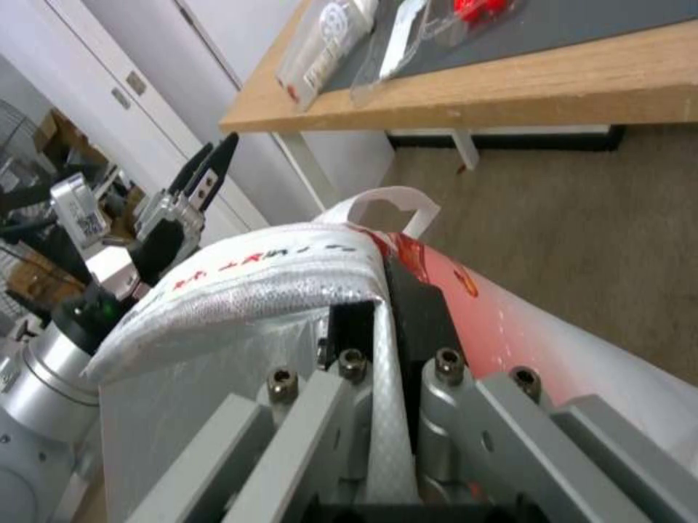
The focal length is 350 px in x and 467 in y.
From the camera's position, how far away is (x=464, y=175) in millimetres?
1304

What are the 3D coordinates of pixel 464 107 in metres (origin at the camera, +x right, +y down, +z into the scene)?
(0.093, -0.096, 0.283)

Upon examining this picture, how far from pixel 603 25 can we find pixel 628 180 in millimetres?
906

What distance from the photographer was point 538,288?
94.5cm

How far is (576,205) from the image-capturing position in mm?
980

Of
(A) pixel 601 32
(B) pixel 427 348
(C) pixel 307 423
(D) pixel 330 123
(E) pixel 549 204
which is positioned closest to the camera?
(C) pixel 307 423

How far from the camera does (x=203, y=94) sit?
116.0cm

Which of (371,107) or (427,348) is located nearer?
(427,348)

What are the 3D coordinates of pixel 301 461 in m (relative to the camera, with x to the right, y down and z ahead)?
(-0.009, 0.027, 0.065)

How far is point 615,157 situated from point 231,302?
1.176 m

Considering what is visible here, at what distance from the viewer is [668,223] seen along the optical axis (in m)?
0.822

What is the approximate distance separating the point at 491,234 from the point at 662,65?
97.1 cm

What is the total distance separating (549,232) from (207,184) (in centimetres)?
98.7

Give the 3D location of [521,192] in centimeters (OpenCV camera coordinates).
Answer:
(54.9, -17.2, 111.6)

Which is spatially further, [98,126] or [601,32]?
[98,126]

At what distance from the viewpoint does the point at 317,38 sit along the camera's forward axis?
44.8 centimetres

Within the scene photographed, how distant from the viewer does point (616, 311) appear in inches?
31.70

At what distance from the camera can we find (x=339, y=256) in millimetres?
129

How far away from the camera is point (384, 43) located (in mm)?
434

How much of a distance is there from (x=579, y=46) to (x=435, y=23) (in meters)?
0.158

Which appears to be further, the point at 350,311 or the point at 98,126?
the point at 98,126

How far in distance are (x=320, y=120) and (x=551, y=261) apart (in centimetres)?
77.4

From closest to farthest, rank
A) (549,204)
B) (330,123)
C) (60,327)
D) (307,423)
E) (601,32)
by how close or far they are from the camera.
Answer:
(307,423)
(601,32)
(60,327)
(330,123)
(549,204)
